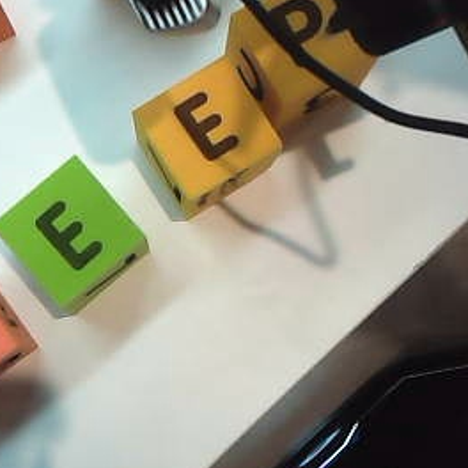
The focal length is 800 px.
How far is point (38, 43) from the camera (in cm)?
42.6
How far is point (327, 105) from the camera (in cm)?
39.8
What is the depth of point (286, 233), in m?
0.403
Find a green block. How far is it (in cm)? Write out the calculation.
Pixel: (73, 238)
Edges: (34, 191), (110, 282)
Apparent size = sqrt((110 - 34)^2 + (282 - 191)^2) = 119 px
Actual size: about 5.4 cm
Distance from the camera = focal length * actual size / apparent size = 800 * 5.4 / 119 = 36.3 cm
